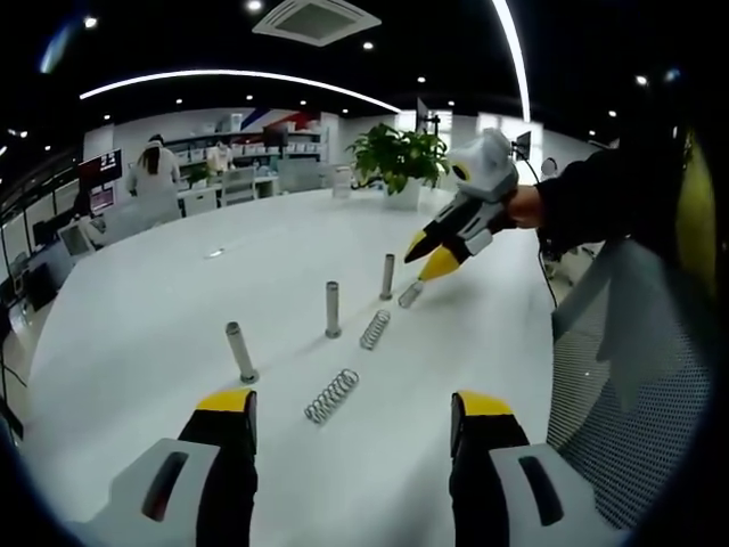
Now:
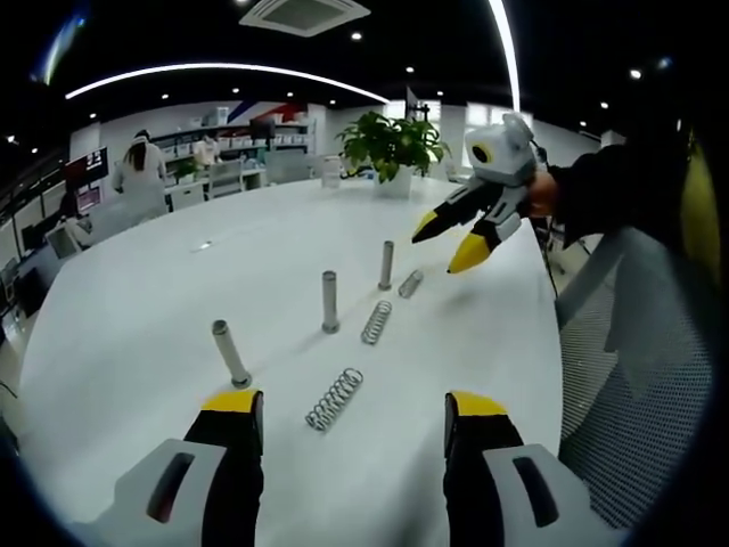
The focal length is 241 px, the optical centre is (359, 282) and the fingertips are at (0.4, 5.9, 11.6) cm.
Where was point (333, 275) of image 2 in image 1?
[335, 285]
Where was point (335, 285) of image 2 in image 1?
[337, 294]
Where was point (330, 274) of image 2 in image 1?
[333, 284]
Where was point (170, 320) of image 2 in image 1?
[182, 322]
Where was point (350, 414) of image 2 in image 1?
[347, 411]
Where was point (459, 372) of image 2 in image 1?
[451, 377]
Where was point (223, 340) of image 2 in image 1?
[235, 339]
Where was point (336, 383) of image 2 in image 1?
[334, 382]
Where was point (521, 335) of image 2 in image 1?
[512, 344]
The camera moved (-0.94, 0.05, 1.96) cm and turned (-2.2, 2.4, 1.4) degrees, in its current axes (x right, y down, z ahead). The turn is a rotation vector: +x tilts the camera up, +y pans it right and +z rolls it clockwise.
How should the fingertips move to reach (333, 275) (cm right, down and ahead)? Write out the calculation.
Same point in image 1: (335, 285)
Lens distortion: small
Without the rotation = (335, 285) rotated by (2.2, -2.4, -1.4) degrees = (325, 276)
Disparity in x = 325 - 333 = -8 px, too small to triangulate
Depth by eye: about 19.8 cm
Right of the camera = (x - centre x) * depth / focal length = (333 - 359) * 19.8 / 241 = -2.1 cm
Down from the camera = (y - centre y) * depth / focal length = (275 - 282) * 19.8 / 241 = -0.6 cm
From the fingertips = (right, down, depth) - fingertips = (-2.1, -0.6, 19.8) - (0.4, 5.9, 11.6) = (-2.5, -6.5, 8.2) cm
Is that point where the fingertips would close? no
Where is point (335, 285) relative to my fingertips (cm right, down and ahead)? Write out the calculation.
Same point in image 1: (337, 294)
Lens distortion: small
Without the rotation = (337, 294) rotated by (2.2, -2.4, -1.4) degrees = (327, 285)
Disparity in x = 327 - 335 = -8 px, too small to triangulate
Depth by eye: about 20.0 cm
Right of the camera = (x - centre x) * depth / focal length = (335 - 359) * 20.0 / 241 = -2.0 cm
Down from the camera = (y - centre y) * depth / focal length = (285 - 282) * 20.0 / 241 = 0.2 cm
From the fingertips = (right, down, depth) - fingertips = (-2.0, 0.2, 20.0) - (0.4, 5.9, 11.6) = (-2.4, -5.7, 8.4) cm
Is that point where the fingertips would close? no
